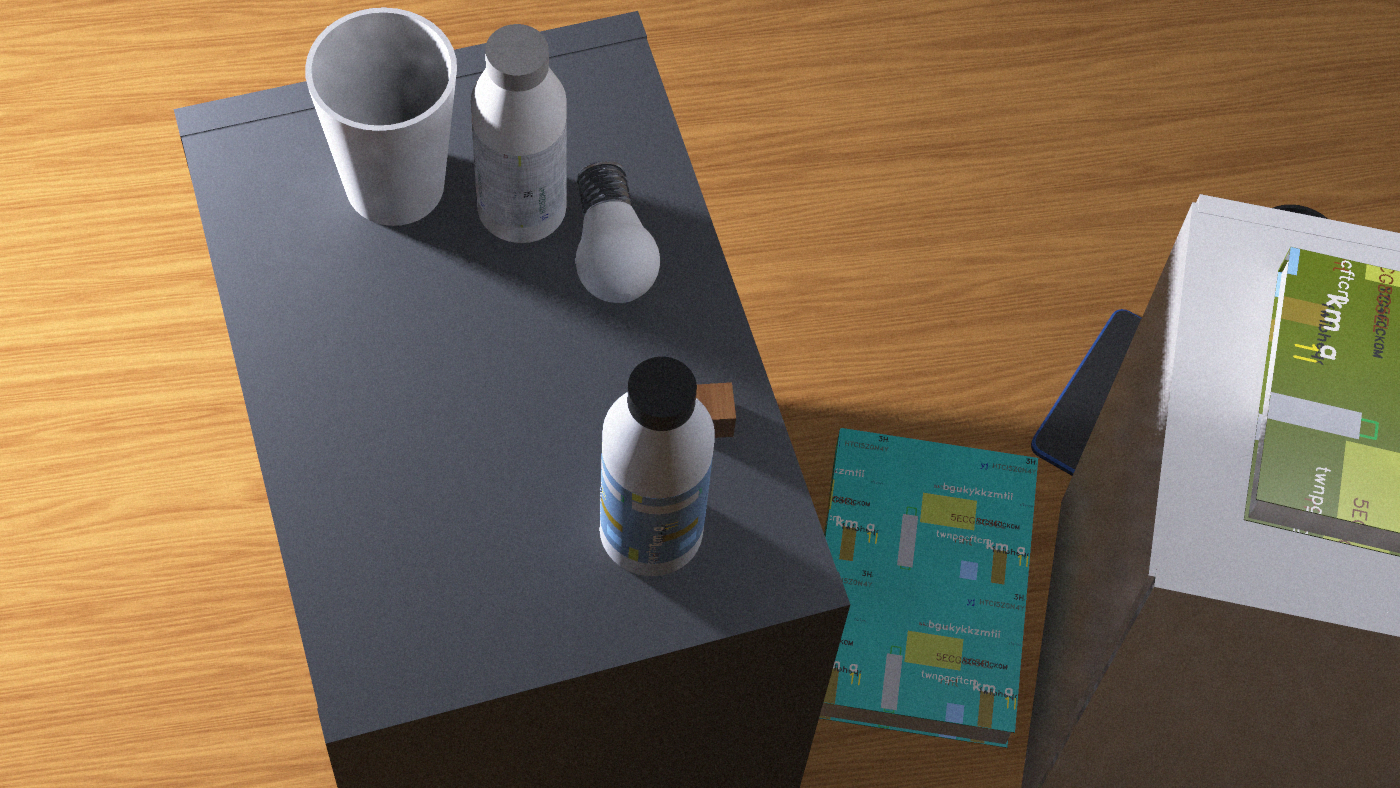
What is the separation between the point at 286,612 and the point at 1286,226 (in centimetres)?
71.5

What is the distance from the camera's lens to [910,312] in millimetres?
1714

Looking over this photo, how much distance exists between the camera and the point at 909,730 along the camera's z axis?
5.113ft

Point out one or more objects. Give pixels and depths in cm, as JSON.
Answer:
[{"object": "bottle", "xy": [655, 470], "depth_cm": 102.4}]

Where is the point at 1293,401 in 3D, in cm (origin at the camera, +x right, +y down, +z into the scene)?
(31.2, 0.4, 121.5)

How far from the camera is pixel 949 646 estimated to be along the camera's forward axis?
1.557m

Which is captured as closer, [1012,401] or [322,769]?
[322,769]

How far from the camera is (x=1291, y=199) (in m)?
1.779

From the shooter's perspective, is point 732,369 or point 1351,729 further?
point 1351,729

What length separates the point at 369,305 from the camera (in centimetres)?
118.2

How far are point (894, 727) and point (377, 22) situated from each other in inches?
25.56

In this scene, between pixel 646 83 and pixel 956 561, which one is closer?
pixel 646 83

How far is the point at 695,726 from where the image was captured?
120.7cm

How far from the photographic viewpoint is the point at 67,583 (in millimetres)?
1579

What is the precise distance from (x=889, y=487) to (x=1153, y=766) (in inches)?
11.79

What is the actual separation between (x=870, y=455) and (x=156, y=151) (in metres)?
0.590

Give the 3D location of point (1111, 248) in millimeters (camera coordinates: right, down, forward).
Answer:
(311, -110, 1749)

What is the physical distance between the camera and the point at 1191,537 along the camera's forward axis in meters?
1.203
